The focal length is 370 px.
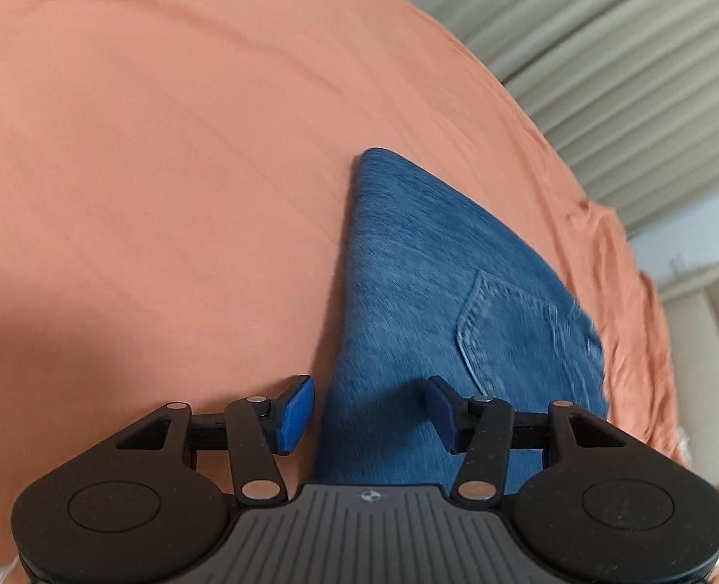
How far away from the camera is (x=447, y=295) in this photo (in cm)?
20.1

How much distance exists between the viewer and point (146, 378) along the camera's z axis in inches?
4.26

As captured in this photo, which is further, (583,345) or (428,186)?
(583,345)

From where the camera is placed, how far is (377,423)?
140 mm

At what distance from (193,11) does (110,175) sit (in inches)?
6.38

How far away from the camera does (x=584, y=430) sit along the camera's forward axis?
79mm

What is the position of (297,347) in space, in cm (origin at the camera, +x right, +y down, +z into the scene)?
(-2.7, 2.4, 15.5)

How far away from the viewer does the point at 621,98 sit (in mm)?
1079

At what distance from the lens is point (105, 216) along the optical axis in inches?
4.54

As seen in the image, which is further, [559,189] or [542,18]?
[542,18]

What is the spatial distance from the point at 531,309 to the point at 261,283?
0.201m

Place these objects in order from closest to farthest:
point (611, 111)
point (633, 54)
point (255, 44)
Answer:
1. point (255, 44)
2. point (633, 54)
3. point (611, 111)

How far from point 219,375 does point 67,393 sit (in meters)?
0.058

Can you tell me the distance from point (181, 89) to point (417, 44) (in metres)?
0.448

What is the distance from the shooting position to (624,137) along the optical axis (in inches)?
47.60

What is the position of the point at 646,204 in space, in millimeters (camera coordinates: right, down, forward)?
(1488, -465, 1435)

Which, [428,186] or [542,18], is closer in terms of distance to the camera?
[428,186]

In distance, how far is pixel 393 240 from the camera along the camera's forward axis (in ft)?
0.648

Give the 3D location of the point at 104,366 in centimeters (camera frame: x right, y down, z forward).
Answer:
(-8.5, 2.4, 10.0)

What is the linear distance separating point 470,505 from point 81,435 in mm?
113

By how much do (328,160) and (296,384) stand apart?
0.147m

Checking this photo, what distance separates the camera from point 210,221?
0.485ft

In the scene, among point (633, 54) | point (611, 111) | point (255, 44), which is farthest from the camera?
point (611, 111)
